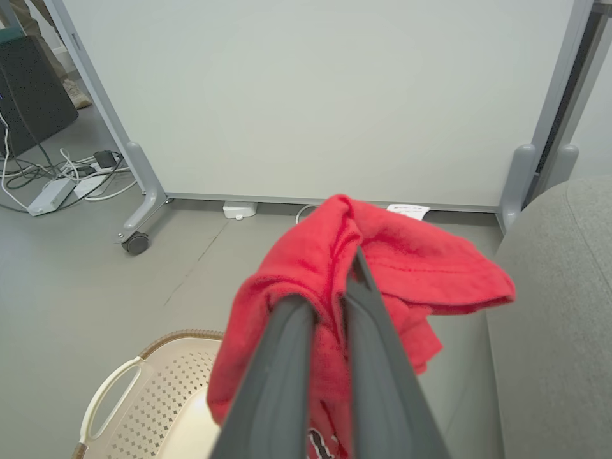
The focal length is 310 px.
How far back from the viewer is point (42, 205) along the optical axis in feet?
3.67

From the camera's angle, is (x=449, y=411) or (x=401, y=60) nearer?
(x=449, y=411)

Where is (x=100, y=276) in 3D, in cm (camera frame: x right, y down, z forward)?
(-52.4, 12.0, 82.8)

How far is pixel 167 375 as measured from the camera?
1.629 feet

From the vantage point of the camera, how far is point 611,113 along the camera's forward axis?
1.649ft

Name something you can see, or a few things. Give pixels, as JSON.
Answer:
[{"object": "red fabric", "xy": [373, 254]}]

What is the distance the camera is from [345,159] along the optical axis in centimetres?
71.5

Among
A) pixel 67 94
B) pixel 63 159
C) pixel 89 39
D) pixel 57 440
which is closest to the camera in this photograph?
pixel 57 440

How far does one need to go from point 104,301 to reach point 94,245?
249mm

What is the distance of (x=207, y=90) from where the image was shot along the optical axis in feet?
2.27

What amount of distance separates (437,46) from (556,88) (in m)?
0.23

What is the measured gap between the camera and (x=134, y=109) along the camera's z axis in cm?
77.8

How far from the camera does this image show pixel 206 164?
2.735 ft

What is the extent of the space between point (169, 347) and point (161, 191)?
584 millimetres

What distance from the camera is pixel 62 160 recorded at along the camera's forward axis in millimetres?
1465

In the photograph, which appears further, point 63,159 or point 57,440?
point 63,159

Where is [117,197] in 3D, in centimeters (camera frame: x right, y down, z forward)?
(-65.3, -10.9, 112.5)

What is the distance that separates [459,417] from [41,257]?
1114 millimetres
